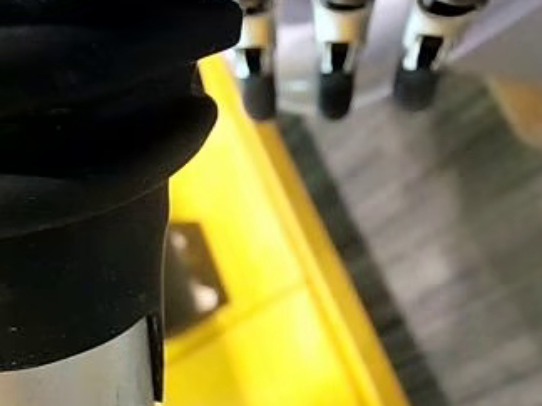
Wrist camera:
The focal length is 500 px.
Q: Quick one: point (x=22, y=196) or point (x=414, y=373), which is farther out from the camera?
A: point (x=414, y=373)
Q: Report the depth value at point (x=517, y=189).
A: 22.4 in
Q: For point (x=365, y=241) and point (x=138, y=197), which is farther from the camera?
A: point (x=365, y=241)
